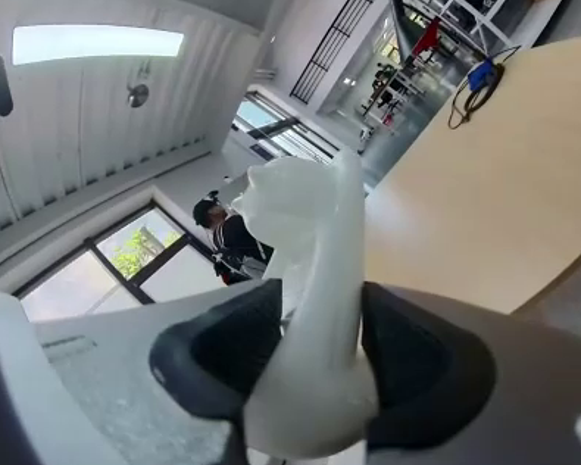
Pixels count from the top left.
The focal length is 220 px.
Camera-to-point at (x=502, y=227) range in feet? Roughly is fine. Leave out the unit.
1

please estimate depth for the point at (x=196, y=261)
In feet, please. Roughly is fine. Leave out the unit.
9

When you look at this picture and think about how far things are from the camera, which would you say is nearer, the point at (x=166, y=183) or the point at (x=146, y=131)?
point at (x=146, y=131)

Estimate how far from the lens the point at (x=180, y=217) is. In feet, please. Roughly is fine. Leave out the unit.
8

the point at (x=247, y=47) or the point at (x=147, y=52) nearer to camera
point at (x=147, y=52)

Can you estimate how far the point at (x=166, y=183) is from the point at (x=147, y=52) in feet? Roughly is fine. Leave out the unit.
5

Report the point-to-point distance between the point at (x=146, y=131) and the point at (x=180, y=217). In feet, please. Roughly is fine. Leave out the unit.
3

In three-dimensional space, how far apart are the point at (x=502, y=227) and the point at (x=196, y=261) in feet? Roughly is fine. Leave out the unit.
9

